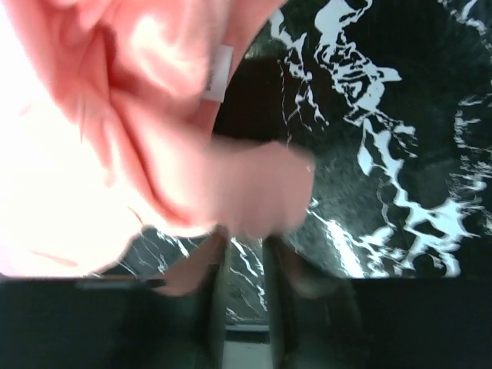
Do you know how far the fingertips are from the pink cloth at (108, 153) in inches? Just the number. 2.8
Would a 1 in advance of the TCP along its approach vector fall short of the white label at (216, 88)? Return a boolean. True
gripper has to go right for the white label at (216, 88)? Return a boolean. False
